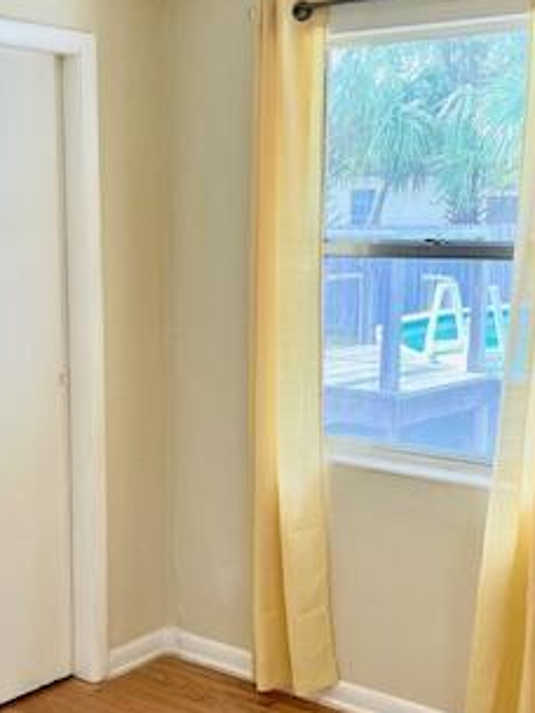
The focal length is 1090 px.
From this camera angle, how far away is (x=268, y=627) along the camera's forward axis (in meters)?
3.51

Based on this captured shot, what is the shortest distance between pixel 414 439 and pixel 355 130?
0.96 meters

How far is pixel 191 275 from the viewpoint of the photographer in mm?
3740

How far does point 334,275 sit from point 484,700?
4.43 feet

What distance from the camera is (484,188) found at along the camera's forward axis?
3.13m

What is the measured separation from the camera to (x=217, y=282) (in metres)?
3.67

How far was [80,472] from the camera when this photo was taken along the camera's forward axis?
11.7 ft

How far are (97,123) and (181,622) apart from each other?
177 cm

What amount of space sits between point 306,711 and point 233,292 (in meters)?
1.39

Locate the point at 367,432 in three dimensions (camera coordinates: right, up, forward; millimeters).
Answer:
(313, -242, 3422)

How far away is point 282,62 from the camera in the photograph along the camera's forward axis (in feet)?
10.9

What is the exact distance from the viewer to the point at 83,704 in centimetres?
347

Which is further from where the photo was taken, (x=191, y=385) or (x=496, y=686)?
(x=191, y=385)

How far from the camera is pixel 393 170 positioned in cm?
330

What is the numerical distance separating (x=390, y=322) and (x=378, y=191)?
40 centimetres

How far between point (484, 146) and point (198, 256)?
106 cm

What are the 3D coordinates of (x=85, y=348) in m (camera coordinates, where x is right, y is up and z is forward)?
(-0.59, 0.02, 3.53)

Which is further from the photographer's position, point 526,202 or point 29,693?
point 29,693

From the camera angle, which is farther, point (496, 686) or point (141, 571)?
point (141, 571)

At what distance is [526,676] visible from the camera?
2.93 metres

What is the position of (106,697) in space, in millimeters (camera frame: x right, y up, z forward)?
(-533, -1133, 3532)
